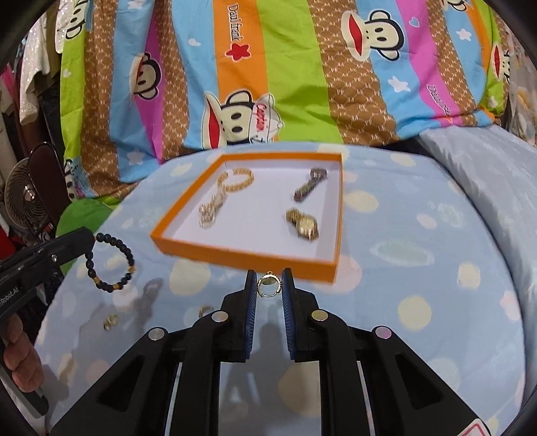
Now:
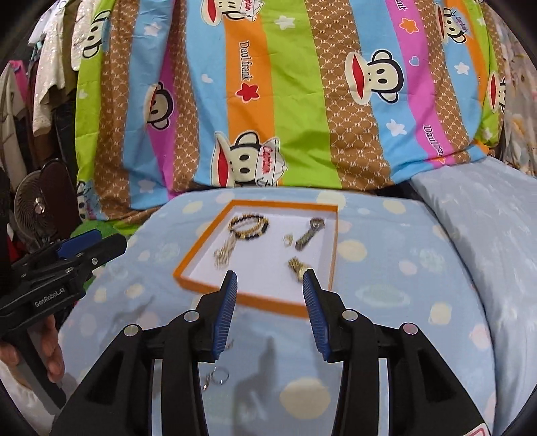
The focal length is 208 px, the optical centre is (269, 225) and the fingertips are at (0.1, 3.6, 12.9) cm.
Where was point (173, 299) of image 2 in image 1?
[153, 266]
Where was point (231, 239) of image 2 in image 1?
[220, 195]
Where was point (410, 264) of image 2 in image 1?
[429, 218]
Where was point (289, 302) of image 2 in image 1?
[290, 258]
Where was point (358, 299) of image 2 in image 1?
[374, 256]
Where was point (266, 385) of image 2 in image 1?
[266, 365]
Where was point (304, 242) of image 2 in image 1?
[304, 192]
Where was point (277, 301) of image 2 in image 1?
[276, 257]
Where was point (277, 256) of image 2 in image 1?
[272, 209]
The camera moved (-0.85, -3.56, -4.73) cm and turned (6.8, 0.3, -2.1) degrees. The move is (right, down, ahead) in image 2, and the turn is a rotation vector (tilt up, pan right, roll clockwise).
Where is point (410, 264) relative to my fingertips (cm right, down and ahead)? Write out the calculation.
Same point in image 1: (429, 218)
Lens distortion: too large to triangulate
Depth: about 25.6 cm
Right of the camera: about 21.0 cm
Down from the camera: about 5.8 cm
Offset = (right, down, depth) - fingertips = (21.0, 5.8, 25.6) - (0.1, 3.6, 12.9) = (20.9, 2.2, 12.7) cm
If I closed now, would that point be between the fingertips? no
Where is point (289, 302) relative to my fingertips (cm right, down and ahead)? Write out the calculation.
Same point in image 1: (290, 258)
Lens distortion: too large to triangulate
Depth: about 21.1 cm
Right of the camera: about 2.1 cm
Down from the camera: about 8.2 cm
Offset = (right, down, depth) - fingertips = (2.1, 8.2, 21.1) - (0.1, 3.6, 12.9) = (2.0, 4.6, 8.2) cm
If I closed now, would that point be between the fingertips? no
